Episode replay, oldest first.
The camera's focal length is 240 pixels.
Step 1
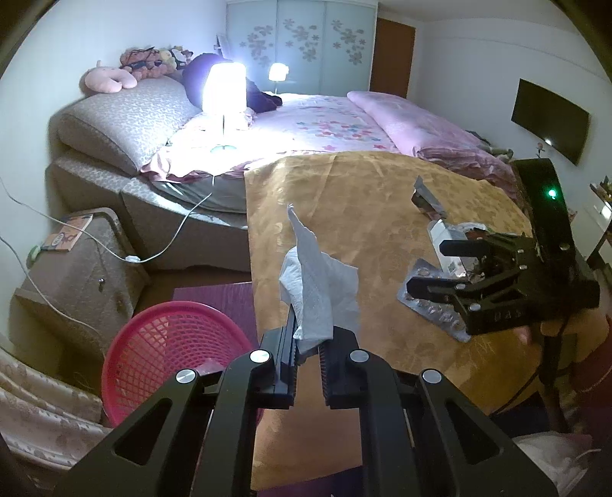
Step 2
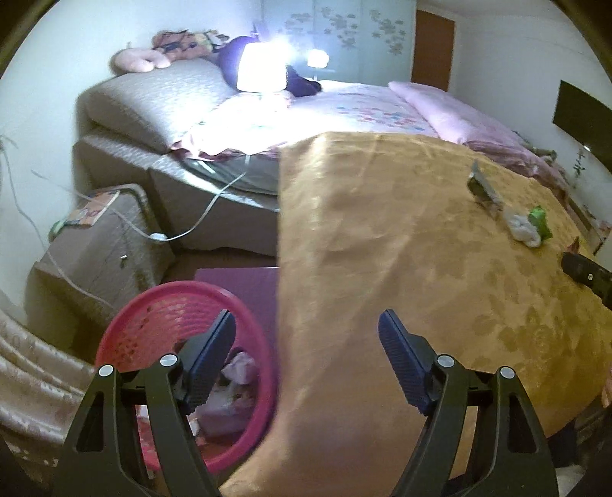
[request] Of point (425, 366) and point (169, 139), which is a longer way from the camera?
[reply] Point (169, 139).
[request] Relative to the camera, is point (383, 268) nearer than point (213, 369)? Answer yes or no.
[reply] No.
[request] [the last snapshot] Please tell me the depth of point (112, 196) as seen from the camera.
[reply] 0.632m.
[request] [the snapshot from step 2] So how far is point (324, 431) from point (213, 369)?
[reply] 0.075m.
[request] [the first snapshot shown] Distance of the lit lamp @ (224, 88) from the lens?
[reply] 0.627m.
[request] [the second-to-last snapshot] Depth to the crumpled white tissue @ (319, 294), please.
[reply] 0.104m.
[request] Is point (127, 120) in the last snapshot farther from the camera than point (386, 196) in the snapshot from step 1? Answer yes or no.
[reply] Yes.
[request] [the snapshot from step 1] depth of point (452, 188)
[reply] 0.415m.
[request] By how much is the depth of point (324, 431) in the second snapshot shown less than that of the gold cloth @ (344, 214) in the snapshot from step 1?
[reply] 0.207m.
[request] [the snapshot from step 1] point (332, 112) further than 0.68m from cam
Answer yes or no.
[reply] Yes.
